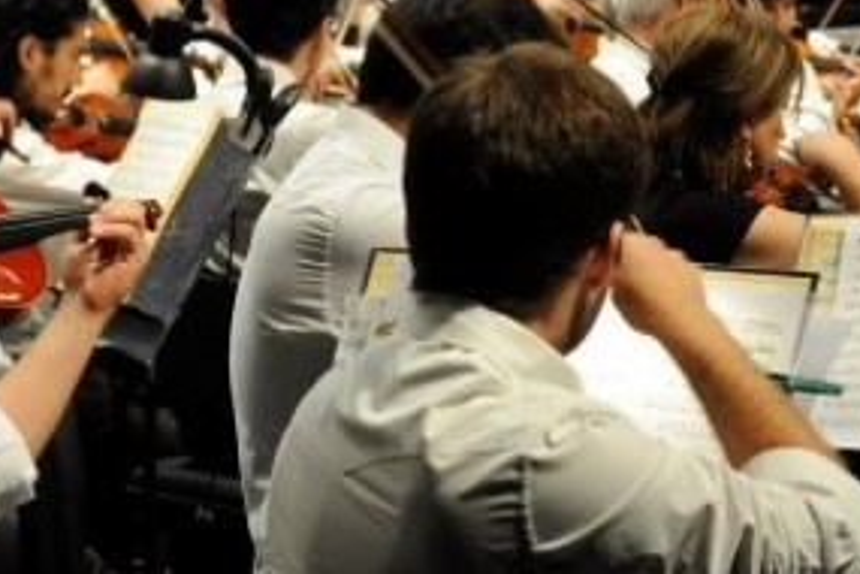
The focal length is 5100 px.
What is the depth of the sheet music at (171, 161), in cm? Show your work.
Opposite edges: (202, 95), (144, 200)
Actual span ≈ 19.3 cm
Apparent span = √((202 − 144)² + (200 − 95)²) = 120 px
Distance from the camera = focal length × actual span ÷ apparent span = 5100 × 19.3 ÷ 120 = 820.2 cm
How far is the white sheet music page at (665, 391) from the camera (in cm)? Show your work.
Opposite edges: (568, 356), (797, 356)
Actual span ≈ 26.0 cm
Apparent span = 797 − 568 = 229 px
Distance from the camera = focal length × actual span ÷ apparent span = 5100 × 26.0 ÷ 229 = 579.0 cm
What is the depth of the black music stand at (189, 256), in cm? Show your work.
Opposite edges: (239, 122), (124, 355)
Actual span ≈ 33.7 cm
Apparent span = √((239 − 124)² + (355 − 122)²) = 260 px
Distance from the camera = focal length × actual span ÷ apparent span = 5100 × 33.7 ÷ 260 = 661.0 cm
